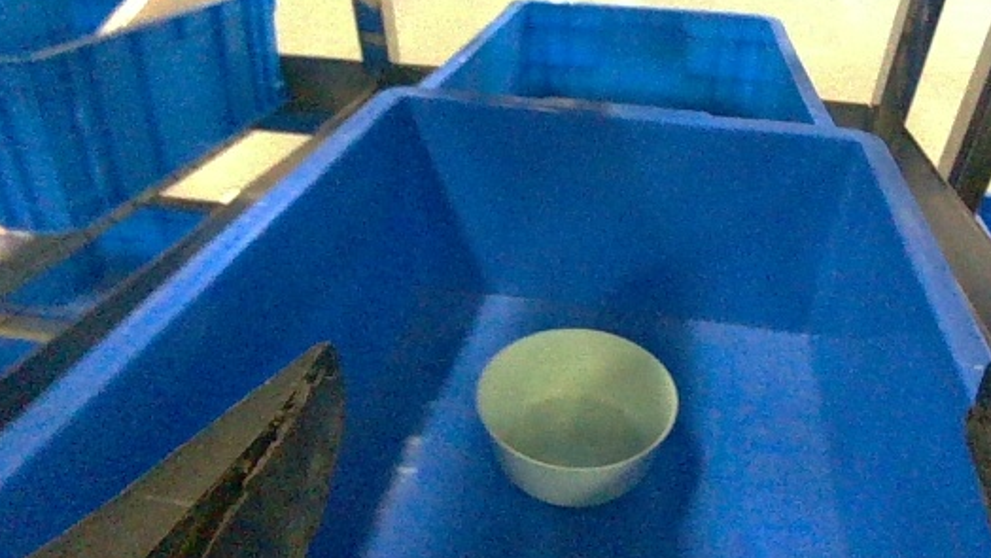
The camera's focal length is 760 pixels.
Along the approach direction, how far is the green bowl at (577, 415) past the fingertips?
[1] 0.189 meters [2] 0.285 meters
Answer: 2
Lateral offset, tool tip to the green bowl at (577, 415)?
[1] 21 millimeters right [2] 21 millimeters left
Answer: 2
